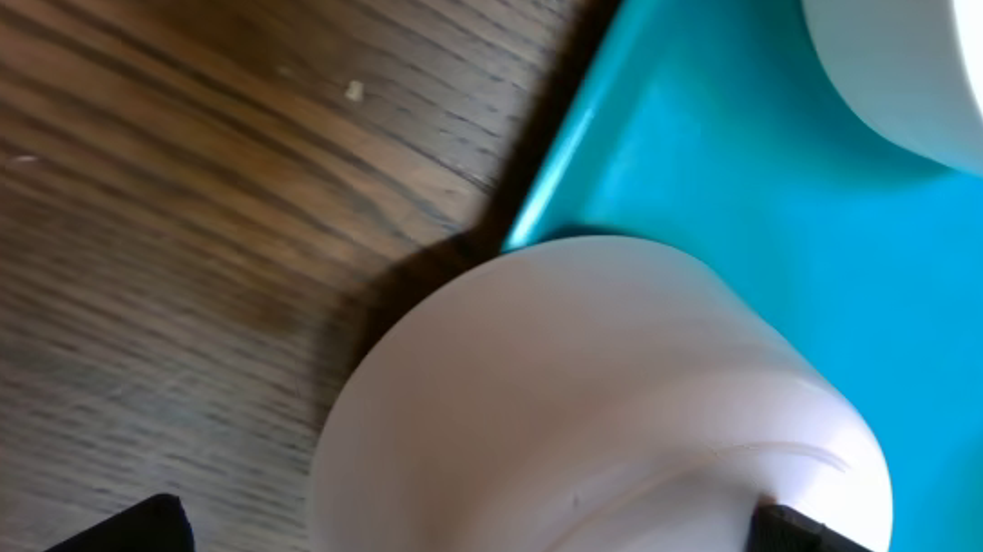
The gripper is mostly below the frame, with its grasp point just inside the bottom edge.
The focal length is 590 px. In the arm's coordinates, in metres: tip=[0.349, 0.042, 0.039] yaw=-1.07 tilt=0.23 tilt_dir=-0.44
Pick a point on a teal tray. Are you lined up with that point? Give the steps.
Teal tray: pixel (715, 158)
Spot straight below the gripper: (465, 527)
Gap right in the picture ≈ 0.063 m
Gap up in the picture ≈ 0.055 m
Picture right, in the arm's axes = (cos(yaw), sin(yaw)) = (cos(-1.07), sin(-1.07)) = (0.480, -0.877)
Picture up, in the arm's axes = (-sin(yaw), cos(yaw)) = (0.877, 0.480)
Move = gap right × picture right + gap up × picture up = 0.063 × (0.480, -0.877) + 0.055 × (0.877, 0.480) = (0.078, -0.029) m
Target = tip + move = (0.349, 0.042) + (0.078, -0.029) = (0.427, 0.013) m
Length of the move = √(0.078² + (-0.029)²) = 0.083 m
Lined up (within 0.02 m)? 0.083 ≥ 0.02, so no
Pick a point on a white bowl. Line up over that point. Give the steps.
White bowl: pixel (580, 411)
Spot straight below the gripper: (465, 527)
Gap right in the picture ≈ 0.014 m
Gap up in the picture ≈ 0.025 m
Picture right, in the arm's axes = (cos(yaw), sin(yaw)) = (cos(-1.07), sin(-1.07)) = (0.480, -0.877)
Picture up, in the arm's axes = (-sin(yaw), cos(yaw)) = (0.877, 0.480)
Move = gap right × picture right + gap up × picture up = 0.014 × (0.480, -0.877) + 0.025 × (0.877, 0.480) = (0.029, 0.000) m
Target = tip + move = (0.349, 0.042) + (0.029, 0.000) = (0.378, 0.042) m
Length of the move = √(0.029² + 0.000²) = 0.029 m
Lined up to begin with (within 0.02 m)? 0.029 ≥ 0.02, so no
